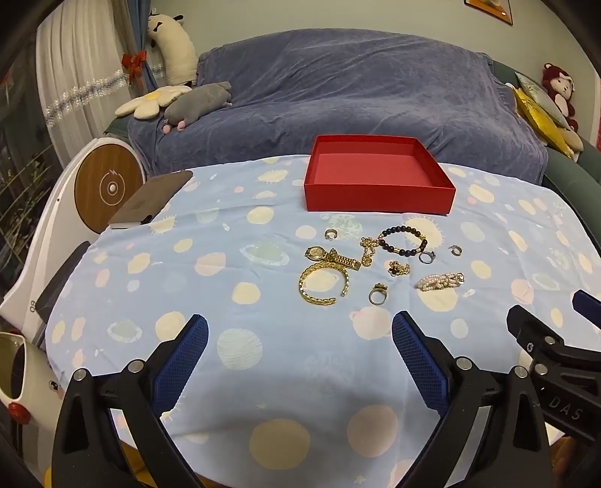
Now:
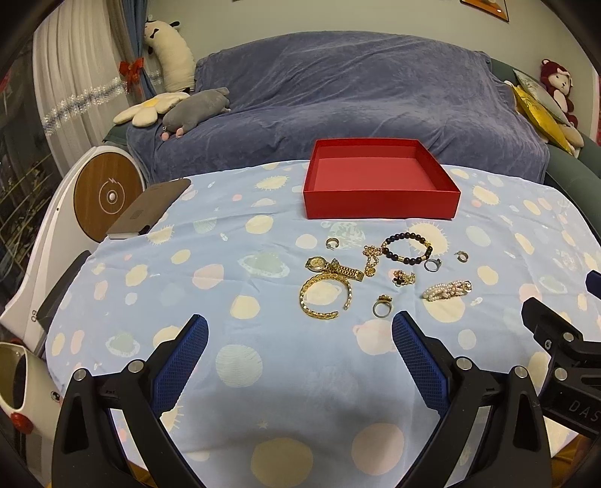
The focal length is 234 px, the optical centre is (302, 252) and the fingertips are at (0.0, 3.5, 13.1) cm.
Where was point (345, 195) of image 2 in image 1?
[344, 189]
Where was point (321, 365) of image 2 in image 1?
[319, 349]
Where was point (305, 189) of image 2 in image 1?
[306, 182]
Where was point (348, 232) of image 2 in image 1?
[346, 224]
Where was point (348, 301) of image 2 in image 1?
[345, 288]
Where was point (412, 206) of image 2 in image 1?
[409, 201]
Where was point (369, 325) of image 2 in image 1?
[365, 311]
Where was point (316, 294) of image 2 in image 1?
[315, 281]
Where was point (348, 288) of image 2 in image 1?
[345, 277]
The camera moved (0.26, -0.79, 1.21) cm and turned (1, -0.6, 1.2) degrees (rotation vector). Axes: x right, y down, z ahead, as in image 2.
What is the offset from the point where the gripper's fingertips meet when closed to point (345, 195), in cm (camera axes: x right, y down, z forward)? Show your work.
Same point in image 1: (344, 189)
Lens distortion: small
With the camera's turn undone = (344, 189) rotated by (-1, 0.6, -1.2) degrees = (345, 192)
Parallax in y = 192 − 195 = -3 px, too small to triangulate
Depth ≈ 31.5 cm
Right of the camera ≈ 6.0 cm
Down from the camera ≈ -7.9 cm
From the fingertips = (right, down, depth) − fingertips = (6.0, -7.9, 31.5) − (0.0, 3.5, 13.1) = (6.0, -11.4, 18.4) cm
Between the fingers? no
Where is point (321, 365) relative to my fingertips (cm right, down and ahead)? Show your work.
Same point in image 1: (319, 349)
Lens distortion: too large to triangulate
Depth ≈ 19.9 cm
Right of the camera ≈ 1.8 cm
Down from the camera ≈ 10.5 cm
From the fingertips = (right, down, depth) − fingertips = (1.8, 10.5, 19.9) − (0.0, 3.5, 13.1) = (1.8, 7.0, 6.8) cm
Between the fingers? no
